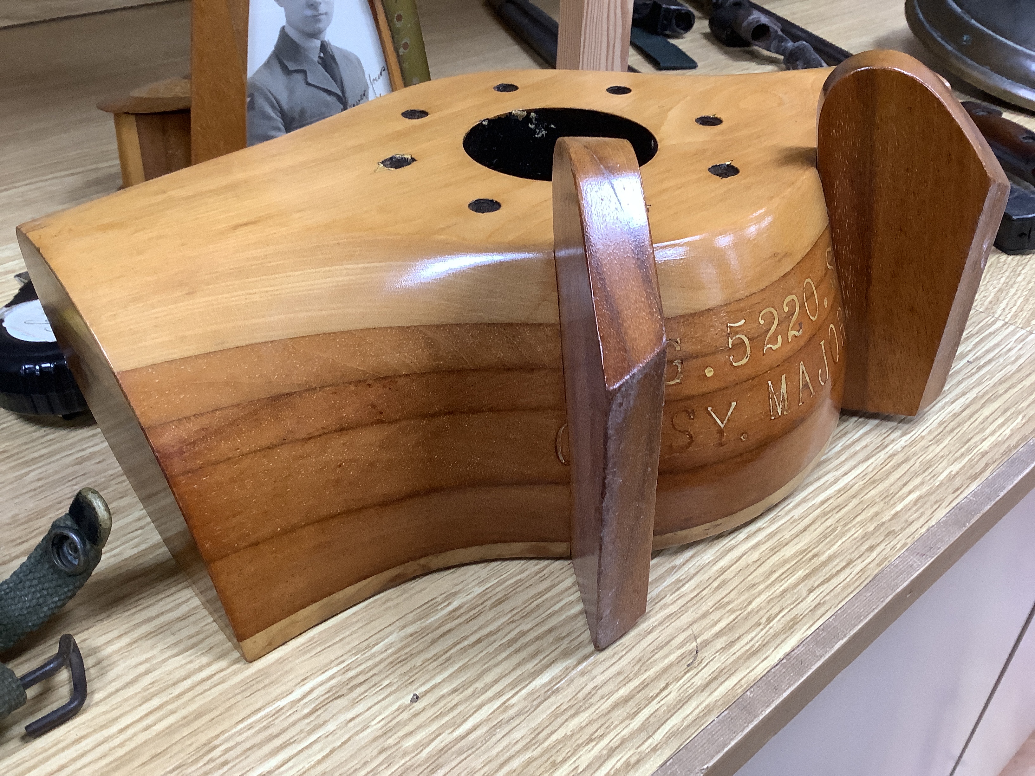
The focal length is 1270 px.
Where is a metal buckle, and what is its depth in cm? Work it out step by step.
Location: (50, 670)
Endpoints: (38, 737), (73, 638)
Apparent span = √((73 - 38)² + (737 - 638)²) = 105 px
Physical span ≈ 3.6 cm
Depth = focal length × physical span / apparent span = 1270 × 3.6 / 105 = 43.5 cm
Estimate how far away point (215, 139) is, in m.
0.567
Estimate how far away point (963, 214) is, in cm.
48.7
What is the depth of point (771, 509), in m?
0.511
